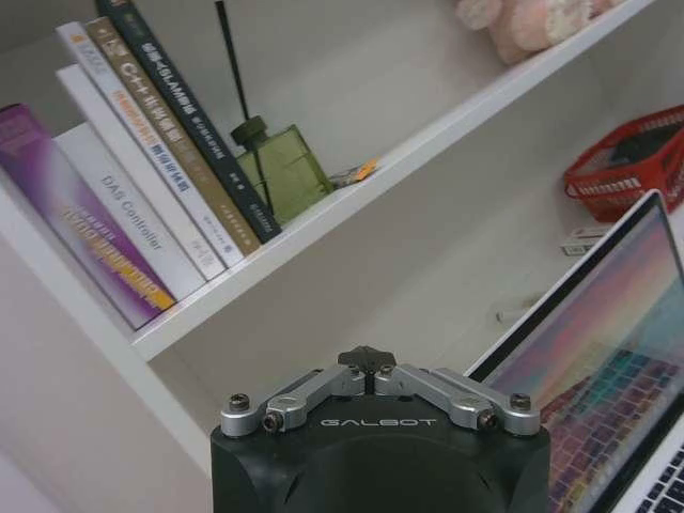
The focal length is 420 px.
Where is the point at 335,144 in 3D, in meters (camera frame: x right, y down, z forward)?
(-0.013, -0.174, 0.628)

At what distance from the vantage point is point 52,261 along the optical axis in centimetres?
28.6

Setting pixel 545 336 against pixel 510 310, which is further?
pixel 510 310

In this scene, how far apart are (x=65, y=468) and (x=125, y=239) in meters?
0.34

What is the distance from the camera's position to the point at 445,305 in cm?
70.6

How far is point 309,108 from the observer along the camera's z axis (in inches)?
24.04

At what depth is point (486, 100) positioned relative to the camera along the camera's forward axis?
1.464 ft

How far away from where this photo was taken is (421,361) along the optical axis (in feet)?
2.25

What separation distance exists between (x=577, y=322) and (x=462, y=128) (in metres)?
0.23

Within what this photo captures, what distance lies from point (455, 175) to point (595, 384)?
45.1cm

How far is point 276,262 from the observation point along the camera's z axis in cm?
35.8

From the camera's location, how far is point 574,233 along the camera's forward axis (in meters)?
0.77

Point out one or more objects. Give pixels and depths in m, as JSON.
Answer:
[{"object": "glowing laptop screen", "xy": [599, 362], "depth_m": 0.335}]

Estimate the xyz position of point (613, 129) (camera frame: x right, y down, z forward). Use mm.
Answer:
(558, -271, 859)

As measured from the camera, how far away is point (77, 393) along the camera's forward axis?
503mm

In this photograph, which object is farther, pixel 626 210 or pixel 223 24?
pixel 626 210

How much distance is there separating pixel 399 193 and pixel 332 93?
0.598ft

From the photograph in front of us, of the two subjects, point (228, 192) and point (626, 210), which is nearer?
point (228, 192)
